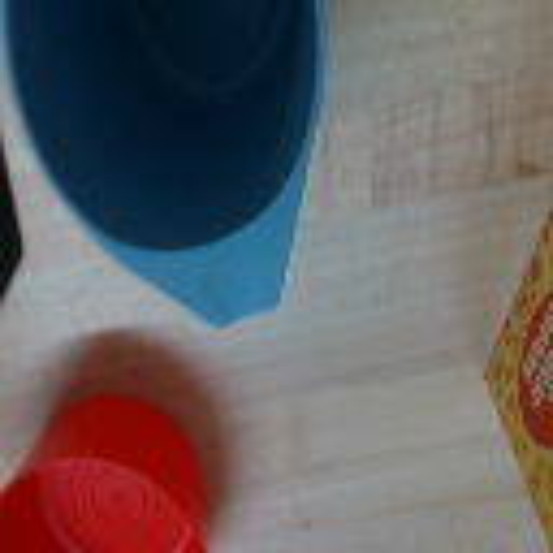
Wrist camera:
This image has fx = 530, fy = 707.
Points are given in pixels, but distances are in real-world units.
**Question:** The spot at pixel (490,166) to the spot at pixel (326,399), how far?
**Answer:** 11.2cm

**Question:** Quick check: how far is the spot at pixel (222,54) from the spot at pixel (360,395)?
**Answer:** 14.0cm

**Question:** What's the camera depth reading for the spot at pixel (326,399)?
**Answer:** 26.7cm

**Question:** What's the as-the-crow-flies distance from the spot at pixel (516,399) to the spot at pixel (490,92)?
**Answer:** 10.0cm

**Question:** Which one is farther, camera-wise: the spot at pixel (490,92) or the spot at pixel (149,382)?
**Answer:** the spot at pixel (149,382)

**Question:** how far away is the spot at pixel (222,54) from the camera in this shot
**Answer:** 20.2cm

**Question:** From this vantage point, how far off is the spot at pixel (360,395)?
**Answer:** 26.7cm

